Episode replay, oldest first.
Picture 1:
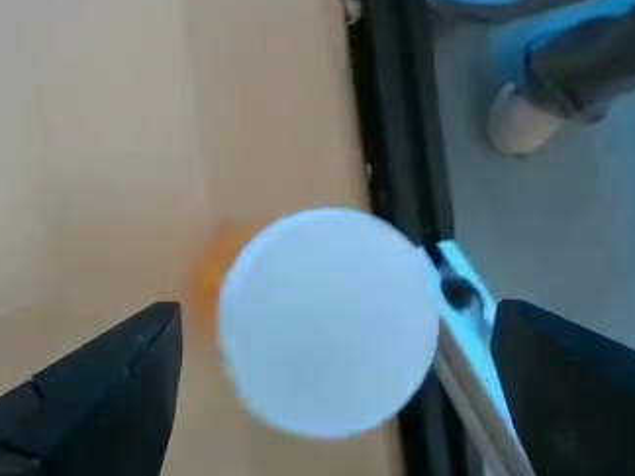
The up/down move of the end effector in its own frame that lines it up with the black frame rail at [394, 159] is 0.3 in up.
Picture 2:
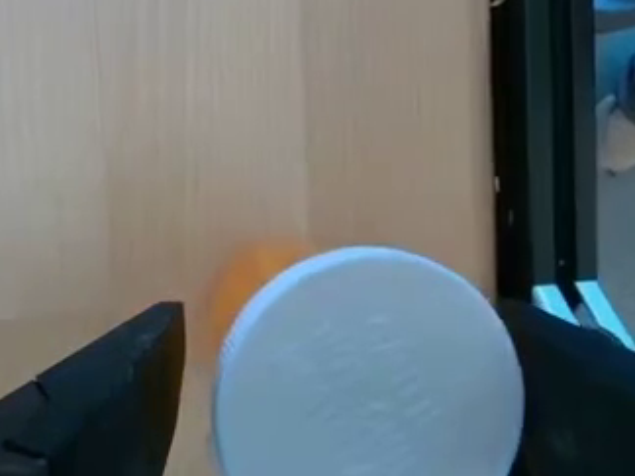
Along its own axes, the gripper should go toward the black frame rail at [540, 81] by 2.2 in right and 1.4 in up.
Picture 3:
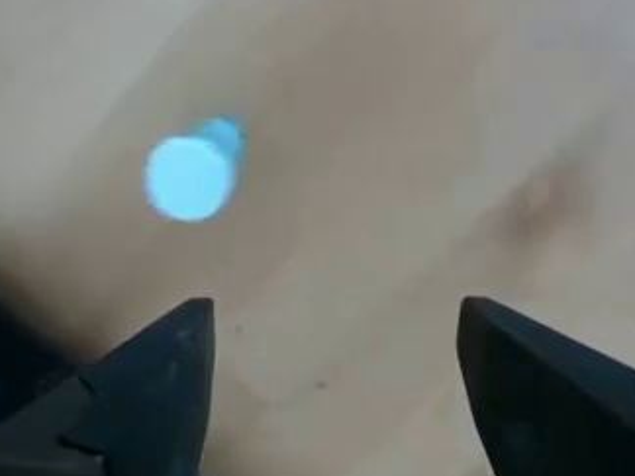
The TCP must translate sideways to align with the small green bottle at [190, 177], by 1.4 in left.
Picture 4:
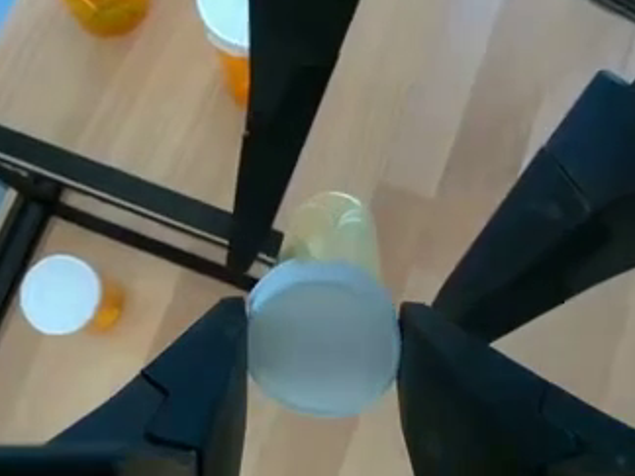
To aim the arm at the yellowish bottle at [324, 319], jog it 0.1 in left and 0.3 in up.
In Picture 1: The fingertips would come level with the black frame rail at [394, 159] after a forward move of 3.8 in.
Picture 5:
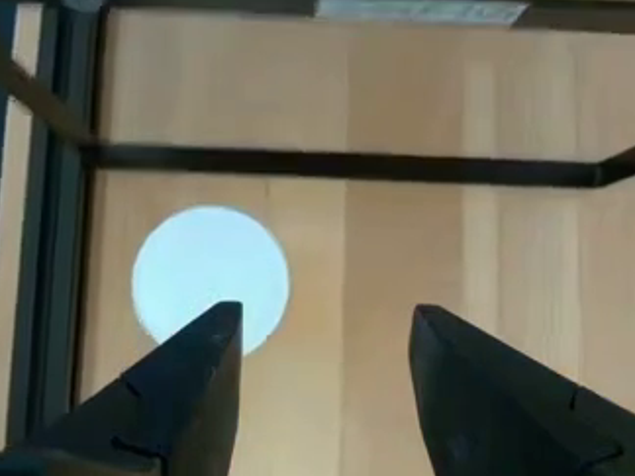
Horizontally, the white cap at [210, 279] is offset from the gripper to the left.
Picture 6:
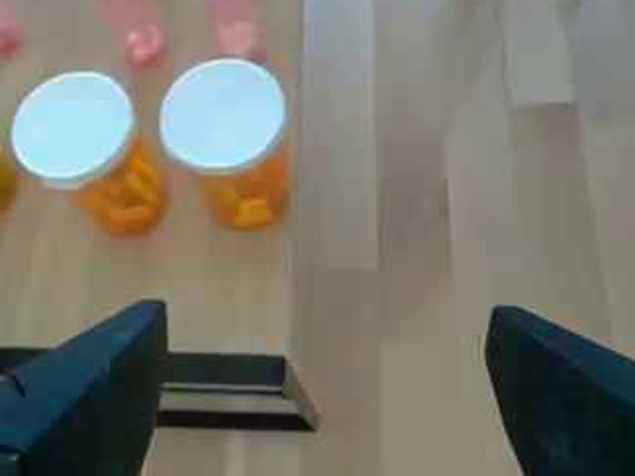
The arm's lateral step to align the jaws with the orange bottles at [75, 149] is 3.3 in left.
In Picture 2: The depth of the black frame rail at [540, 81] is 6.2 in.
